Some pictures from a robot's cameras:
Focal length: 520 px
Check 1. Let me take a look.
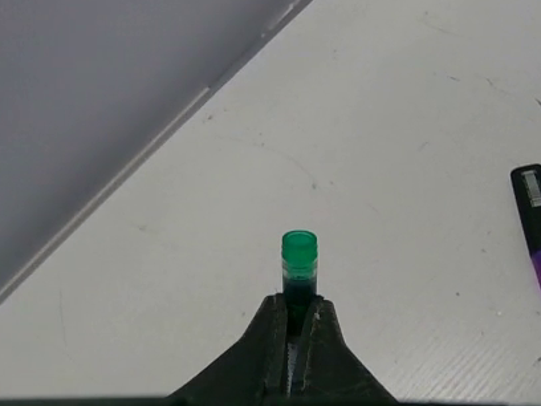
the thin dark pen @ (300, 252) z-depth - 14 cm.
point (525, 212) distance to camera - 35 cm.
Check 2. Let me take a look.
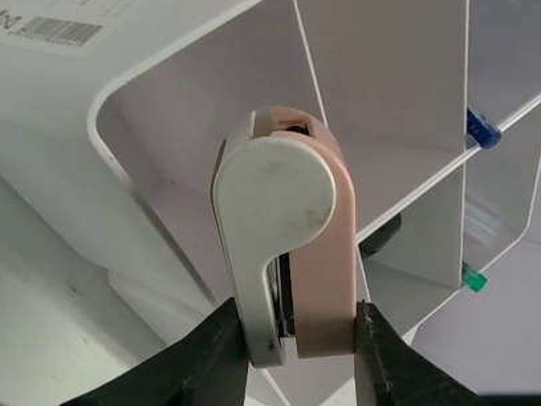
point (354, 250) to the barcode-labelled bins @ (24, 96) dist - 8 cm.
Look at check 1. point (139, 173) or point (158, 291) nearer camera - Point (158, 291).
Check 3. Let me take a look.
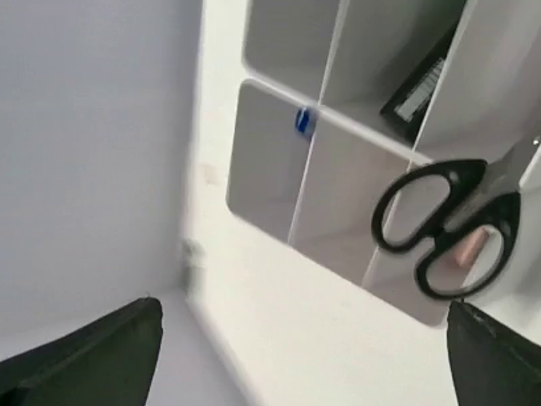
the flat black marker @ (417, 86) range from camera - 25 cm.
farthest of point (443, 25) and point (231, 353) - Point (231, 353).
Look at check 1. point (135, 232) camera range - 49 cm.
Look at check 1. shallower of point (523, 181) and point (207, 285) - Point (523, 181).
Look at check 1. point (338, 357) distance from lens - 10 cm.
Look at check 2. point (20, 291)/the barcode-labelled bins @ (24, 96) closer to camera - The barcode-labelled bins @ (24, 96).
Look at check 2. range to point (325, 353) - 14 cm.
